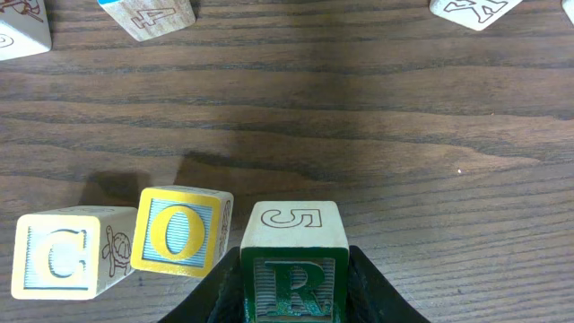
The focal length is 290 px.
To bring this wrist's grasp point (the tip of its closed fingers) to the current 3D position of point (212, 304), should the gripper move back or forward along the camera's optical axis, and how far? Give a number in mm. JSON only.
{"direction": "back", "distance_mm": 34}

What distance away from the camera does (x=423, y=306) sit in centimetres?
13.7

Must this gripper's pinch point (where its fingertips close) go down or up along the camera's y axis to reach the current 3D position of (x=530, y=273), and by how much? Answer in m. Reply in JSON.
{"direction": "down", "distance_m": 0.020}

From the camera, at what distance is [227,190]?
136 mm

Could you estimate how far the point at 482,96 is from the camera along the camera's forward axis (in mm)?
143

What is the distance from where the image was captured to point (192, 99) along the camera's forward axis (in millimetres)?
138

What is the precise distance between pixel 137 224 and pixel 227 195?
0.117ft

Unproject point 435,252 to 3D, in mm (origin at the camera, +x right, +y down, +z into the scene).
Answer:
(70, 43, 138)

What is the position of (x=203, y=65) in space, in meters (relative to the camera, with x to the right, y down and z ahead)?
(-0.041, -0.046, 0.139)

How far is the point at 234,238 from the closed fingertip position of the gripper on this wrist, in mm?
47

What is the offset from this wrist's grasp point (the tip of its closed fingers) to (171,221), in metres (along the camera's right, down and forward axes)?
(-0.042, -0.012, 0.010)

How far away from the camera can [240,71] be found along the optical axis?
0.140 meters

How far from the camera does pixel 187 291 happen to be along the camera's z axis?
133 millimetres

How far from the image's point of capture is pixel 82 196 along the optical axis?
0.134 metres

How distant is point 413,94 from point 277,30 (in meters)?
0.074

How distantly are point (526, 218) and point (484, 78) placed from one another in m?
0.072

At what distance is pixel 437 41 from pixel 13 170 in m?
0.212

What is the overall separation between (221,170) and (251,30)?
6.9 cm

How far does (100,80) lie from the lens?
0.450ft

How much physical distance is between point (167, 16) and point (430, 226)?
15.4 centimetres

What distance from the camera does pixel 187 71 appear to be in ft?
0.456

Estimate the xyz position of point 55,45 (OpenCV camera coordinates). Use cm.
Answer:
(-11.2, -5.5, 13.7)
